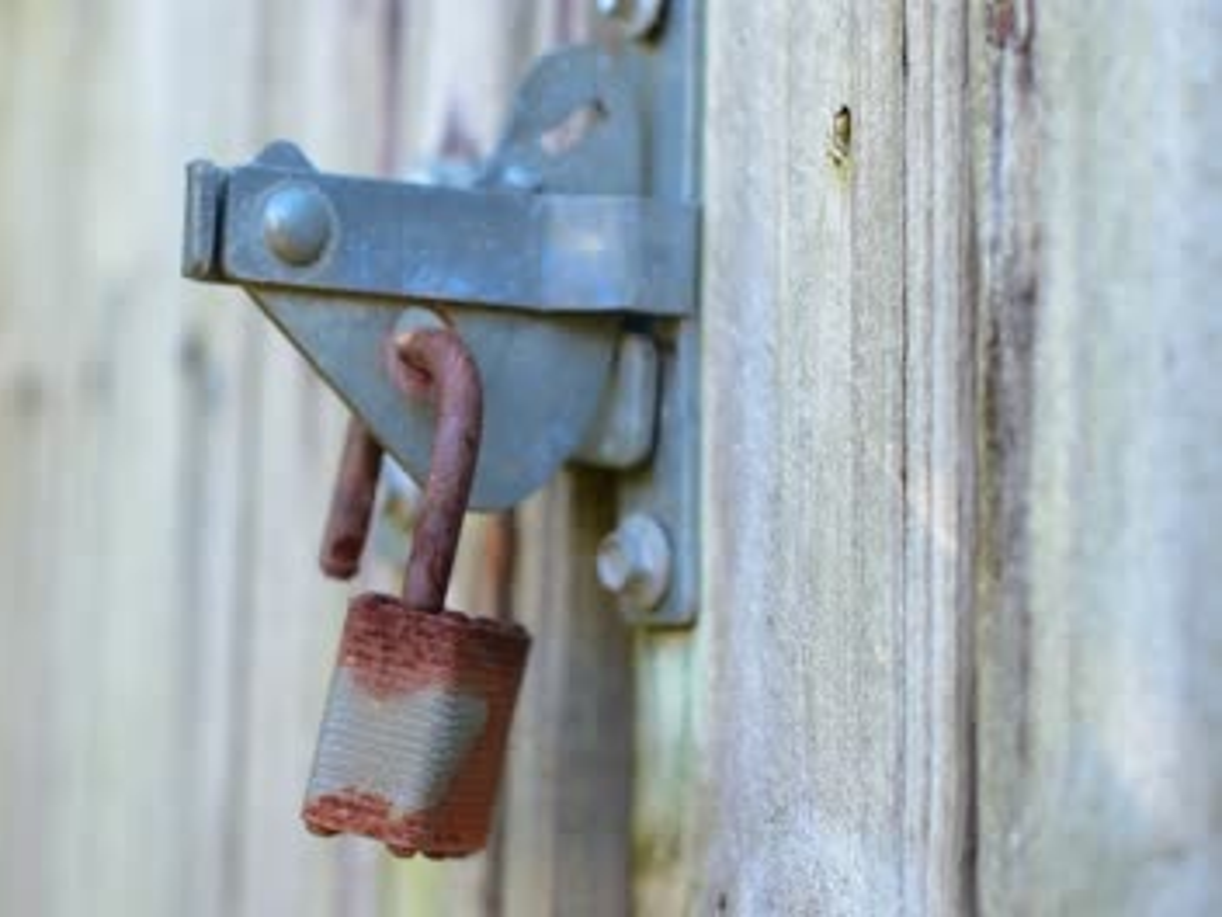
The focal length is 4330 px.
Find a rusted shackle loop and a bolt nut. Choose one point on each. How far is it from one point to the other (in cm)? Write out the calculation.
Rusted shackle loop: pixel (449, 453), depth ≈ 70.6 cm
Bolt nut: pixel (637, 560), depth ≈ 74.6 cm
Gap in the image plane ≈ 3.8 cm
Depth gap = 74.6 − 70.6 = 4.0 cm
Straight-line distance = √(gap in the image plane² + depth gap²) = √(3.8² + 4.0²) = 5.5 cm
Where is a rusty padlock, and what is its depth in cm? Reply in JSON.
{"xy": [421, 658], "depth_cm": 70.2}
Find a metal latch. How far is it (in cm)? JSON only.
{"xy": [484, 276], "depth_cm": 74.3}
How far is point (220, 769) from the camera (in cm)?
98.8
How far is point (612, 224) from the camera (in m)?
0.746
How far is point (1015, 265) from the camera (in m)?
0.623
